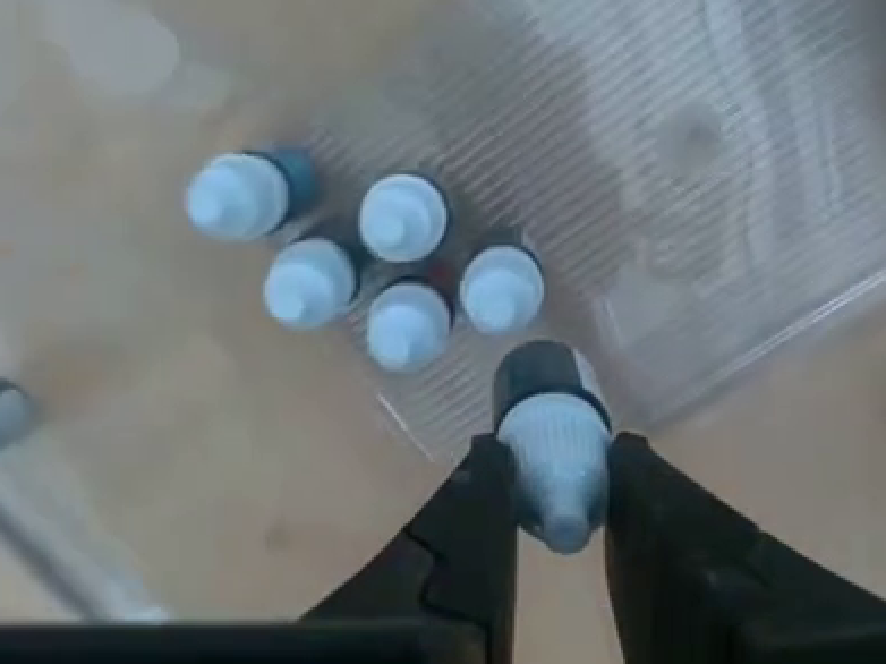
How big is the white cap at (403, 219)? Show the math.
True size ~ 1.7 cm
Opposite edges: (403, 175), (403, 261)
Size in pixels = 261 - 175 = 86 px
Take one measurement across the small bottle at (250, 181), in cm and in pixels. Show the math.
True size ~ 1.7 cm
Opposite edges: (248, 152), (256, 235)
Size in pixels = sqrt((256 - 248)**2 + (235 - 152)**2) = 83 px
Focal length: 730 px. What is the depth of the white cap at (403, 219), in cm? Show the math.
Depth = focal length * true size / size in pixels = 730 * 1.7 / 86 = 14.4 cm
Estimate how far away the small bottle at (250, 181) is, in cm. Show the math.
Depth = focal length * true size / size in pixels = 730 * 1.7 / 83 = 15.0 cm
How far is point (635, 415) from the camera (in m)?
0.20
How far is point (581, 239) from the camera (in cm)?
18.4
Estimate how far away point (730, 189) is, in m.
0.18
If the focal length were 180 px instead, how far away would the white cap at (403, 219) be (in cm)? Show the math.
Depth = focal length * true size / size in pixels = 180 * 1.7 / 86 = 3.6 cm
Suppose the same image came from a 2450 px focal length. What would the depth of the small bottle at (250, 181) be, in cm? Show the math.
Depth = focal length * true size / size in pixels = 2450 * 1.7 / 83 = 50.2 cm
